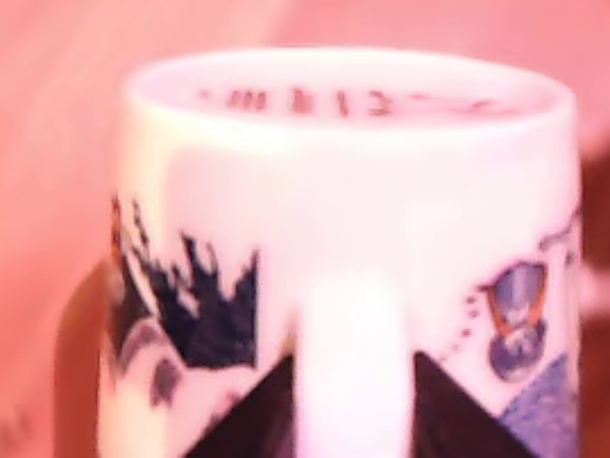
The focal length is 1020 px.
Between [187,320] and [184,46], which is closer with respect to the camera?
[187,320]

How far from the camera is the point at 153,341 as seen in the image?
0.135 m

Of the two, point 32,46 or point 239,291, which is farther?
point 32,46

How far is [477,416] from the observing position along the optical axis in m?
0.112

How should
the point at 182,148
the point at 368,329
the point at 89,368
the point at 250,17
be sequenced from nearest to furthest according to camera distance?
1. the point at 368,329
2. the point at 182,148
3. the point at 89,368
4. the point at 250,17

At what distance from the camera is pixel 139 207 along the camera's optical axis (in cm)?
13.6

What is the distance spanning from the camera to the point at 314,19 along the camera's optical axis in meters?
0.257

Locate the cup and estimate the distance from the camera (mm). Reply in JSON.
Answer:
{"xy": [348, 173], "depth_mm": 119}

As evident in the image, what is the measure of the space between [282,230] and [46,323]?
0.129 metres

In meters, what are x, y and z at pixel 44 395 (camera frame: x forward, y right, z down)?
(0.229, -0.057, 0.036)

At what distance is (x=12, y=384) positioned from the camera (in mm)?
230

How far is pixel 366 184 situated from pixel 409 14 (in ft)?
0.489

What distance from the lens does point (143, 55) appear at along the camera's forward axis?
25.3cm

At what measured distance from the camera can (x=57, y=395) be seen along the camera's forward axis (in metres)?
0.229

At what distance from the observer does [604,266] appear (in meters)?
0.240

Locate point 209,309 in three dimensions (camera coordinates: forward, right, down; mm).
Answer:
(127, -12, 10)

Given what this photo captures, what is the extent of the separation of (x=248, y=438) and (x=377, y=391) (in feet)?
0.054
